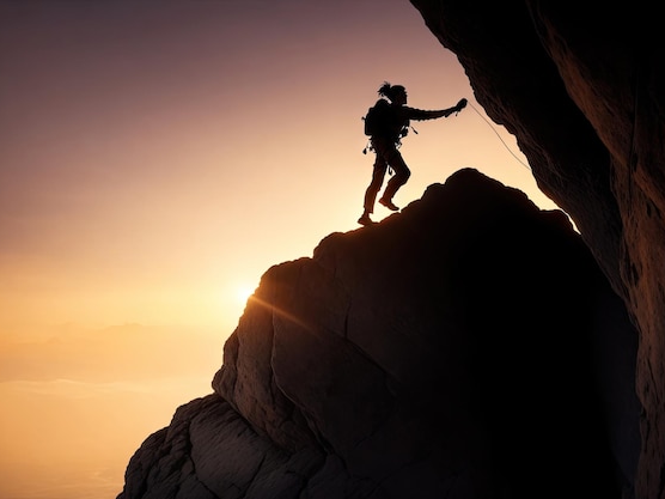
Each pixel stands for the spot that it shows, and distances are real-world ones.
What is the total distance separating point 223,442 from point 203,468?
1.02 meters

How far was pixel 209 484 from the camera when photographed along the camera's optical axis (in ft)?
47.4

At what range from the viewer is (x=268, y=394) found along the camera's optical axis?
14.4 metres

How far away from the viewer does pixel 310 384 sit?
1299cm

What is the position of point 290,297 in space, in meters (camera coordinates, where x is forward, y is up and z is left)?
(13.79, -1.44, 1.27)

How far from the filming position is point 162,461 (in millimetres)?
16793

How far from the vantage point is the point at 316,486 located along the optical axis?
1247 centimetres

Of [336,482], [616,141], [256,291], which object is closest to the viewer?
[616,141]

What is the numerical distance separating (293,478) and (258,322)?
185 inches

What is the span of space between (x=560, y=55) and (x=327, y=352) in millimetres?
9110

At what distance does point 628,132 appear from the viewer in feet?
20.7

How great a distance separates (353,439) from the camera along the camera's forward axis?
12.4m

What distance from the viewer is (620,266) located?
8984 millimetres

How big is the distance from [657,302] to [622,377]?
559 cm

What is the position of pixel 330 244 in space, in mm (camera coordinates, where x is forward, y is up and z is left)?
(13561, 139, 48)

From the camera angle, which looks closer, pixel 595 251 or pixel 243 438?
pixel 595 251

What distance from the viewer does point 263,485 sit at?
43.4 feet

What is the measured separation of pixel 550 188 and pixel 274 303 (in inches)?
336

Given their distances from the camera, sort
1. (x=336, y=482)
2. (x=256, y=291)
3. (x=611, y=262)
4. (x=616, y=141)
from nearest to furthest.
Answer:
(x=616, y=141)
(x=611, y=262)
(x=336, y=482)
(x=256, y=291)

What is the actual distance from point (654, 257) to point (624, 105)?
92.1 inches

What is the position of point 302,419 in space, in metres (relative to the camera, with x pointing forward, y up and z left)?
(13.74, -5.09, 0.91)

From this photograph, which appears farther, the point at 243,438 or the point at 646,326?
the point at 243,438

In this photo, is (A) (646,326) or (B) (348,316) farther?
(B) (348,316)
